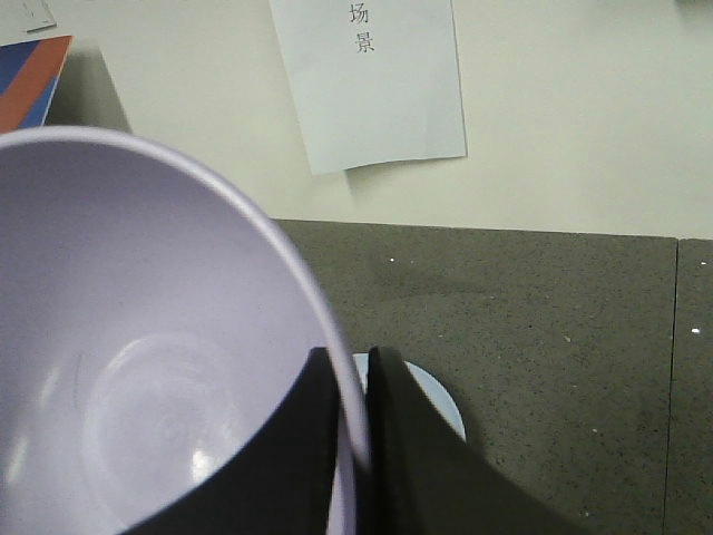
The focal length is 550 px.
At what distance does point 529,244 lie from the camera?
71.0cm

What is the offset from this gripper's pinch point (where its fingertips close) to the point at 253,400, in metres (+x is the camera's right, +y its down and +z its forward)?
(-0.028, 0.012, 0.031)

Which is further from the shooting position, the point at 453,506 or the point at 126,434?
the point at 126,434

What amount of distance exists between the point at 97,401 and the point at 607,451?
16.55 inches

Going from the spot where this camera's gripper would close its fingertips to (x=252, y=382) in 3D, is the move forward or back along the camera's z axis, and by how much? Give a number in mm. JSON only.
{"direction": "forward", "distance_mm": 31}

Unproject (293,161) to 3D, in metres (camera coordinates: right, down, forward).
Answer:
(-0.097, -0.138, 0.850)

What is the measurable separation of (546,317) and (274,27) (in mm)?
461

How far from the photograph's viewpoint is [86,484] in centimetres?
15.3

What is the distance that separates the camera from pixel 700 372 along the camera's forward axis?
0.491 meters

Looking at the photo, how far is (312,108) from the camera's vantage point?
2.306ft

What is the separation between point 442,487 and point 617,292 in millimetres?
599

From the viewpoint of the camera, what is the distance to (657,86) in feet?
1.880

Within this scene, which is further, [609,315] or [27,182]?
[609,315]

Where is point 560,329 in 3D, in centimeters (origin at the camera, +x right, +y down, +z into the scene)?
(21.3, 8.3, 57.4)

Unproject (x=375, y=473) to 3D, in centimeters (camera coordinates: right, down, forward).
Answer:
(0.3, 3.5, 8.6)

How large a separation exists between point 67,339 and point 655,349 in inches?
20.56

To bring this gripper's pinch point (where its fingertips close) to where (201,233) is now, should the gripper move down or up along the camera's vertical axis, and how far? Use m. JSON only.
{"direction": "up", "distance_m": 0.034}

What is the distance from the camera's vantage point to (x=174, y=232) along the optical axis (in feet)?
0.475

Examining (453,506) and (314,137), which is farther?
(314,137)

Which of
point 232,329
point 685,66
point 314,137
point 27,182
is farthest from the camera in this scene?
point 314,137

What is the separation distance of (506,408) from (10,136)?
0.474 meters

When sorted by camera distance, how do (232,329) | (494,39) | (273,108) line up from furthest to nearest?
(273,108) > (494,39) > (232,329)

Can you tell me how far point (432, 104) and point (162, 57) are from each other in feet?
1.446

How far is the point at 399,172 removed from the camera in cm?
77.5

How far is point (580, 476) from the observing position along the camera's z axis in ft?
1.436

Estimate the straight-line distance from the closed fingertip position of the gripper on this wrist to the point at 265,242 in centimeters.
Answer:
4.1

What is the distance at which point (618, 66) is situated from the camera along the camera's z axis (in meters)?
0.578
